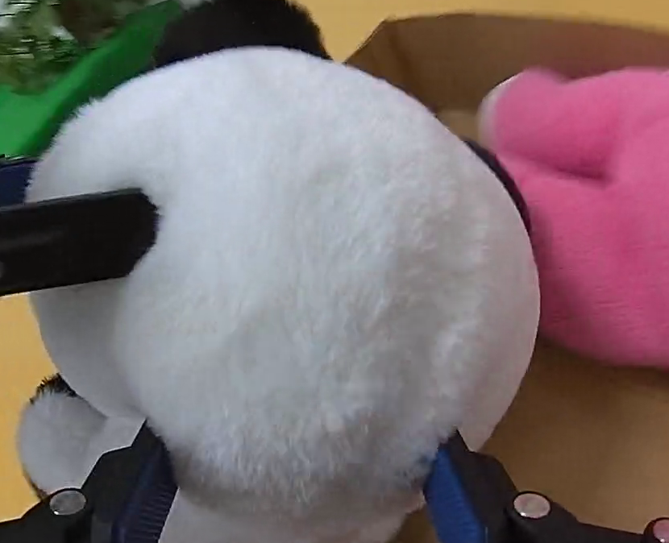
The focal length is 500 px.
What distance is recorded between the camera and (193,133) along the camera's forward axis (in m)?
0.100

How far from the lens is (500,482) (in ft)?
0.307

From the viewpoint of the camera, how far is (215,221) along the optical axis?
0.319 feet

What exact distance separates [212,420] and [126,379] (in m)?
0.025

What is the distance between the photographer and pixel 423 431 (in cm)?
10.4

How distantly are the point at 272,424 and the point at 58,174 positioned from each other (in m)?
0.078

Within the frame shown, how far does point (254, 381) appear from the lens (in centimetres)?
9.7

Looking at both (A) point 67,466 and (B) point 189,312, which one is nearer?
(B) point 189,312

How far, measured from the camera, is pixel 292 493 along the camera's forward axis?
0.329ft

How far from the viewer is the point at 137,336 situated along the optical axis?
0.102 m

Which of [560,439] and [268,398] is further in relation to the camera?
[560,439]

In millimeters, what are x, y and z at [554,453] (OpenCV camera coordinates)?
(104, 85, 206)

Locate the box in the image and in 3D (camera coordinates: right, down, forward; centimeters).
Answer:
(658, 461), at (15.2, 8.7, 18.2)

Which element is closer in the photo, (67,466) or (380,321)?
(380,321)

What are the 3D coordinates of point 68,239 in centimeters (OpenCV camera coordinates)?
(-5.3, -0.6, 8.9)

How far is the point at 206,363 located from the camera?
0.320 ft

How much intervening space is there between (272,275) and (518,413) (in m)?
0.178

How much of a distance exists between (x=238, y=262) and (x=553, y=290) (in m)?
0.159
